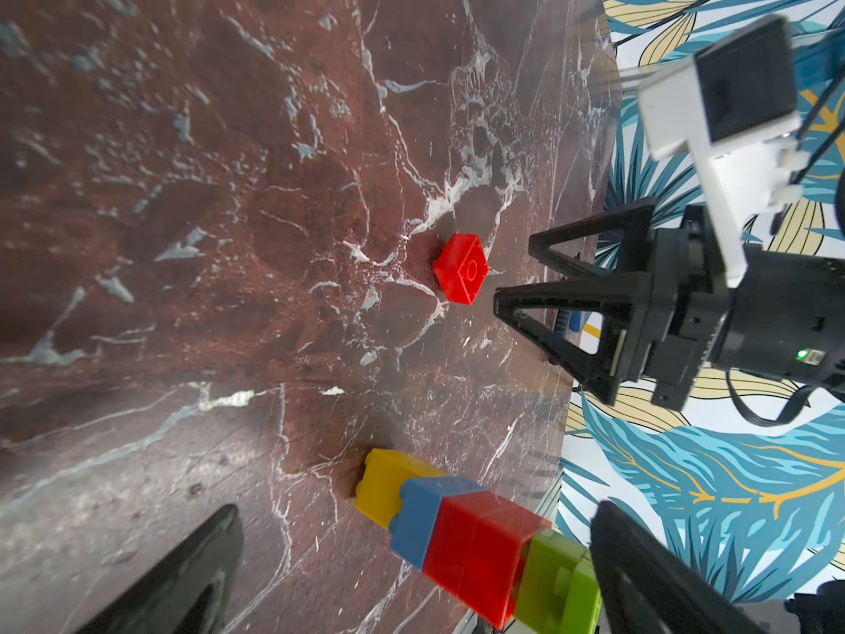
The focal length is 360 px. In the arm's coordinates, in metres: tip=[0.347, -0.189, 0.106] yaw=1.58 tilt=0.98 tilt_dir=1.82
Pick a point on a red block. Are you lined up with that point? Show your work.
Red block: pixel (459, 538)
Where the gripper would land if lowered straight down: (239, 415)
Error right in the image ≈ 0.049 m
Error up in the image ≈ -0.056 m
Image right, in the arm's axes = (cos(yaw), sin(yaw)) = (cos(1.58), sin(1.58)) = (-0.009, 1.000)
Image up, in the arm's axes = (-sin(yaw), cos(yaw)) = (-1.000, -0.009)
Move = error right × image right + error up × image up = 0.049 × (-0.009, 1.000) + (-0.056) × (-1.000, -0.009) = (0.056, 0.050) m
Goal = tip + move = (0.347, -0.189) + (0.056, 0.050) = (0.403, -0.139) m
Length of the move = √(0.056² + 0.050²) = 0.075 m
Lined up (within 0.02 m)? 0.075 ≥ 0.02, so no
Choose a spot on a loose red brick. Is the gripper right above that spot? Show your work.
Loose red brick: pixel (461, 267)
Where the gripper would land if lowered straight down: (239, 415)
Error right in the image ≈ 0.139 m
Error up in the image ≈ 0.041 m
Image right, in the arm's axes = (cos(yaw), sin(yaw)) = (cos(1.58), sin(1.58)) = (-0.009, 1.000)
Image up, in the arm's axes = (-sin(yaw), cos(yaw)) = (-1.000, -0.009)
Move = error right × image right + error up × image up = 0.139 × (-0.009, 1.000) + 0.041 × (-1.000, -0.009) = (-0.042, 0.139) m
Goal = tip + move = (0.347, -0.189) + (-0.042, 0.139) = (0.305, -0.050) m
Length of the move = √((-0.042)² + 0.139²) = 0.145 m
Lined up (within 0.02 m)? 0.145 ≥ 0.02, so no
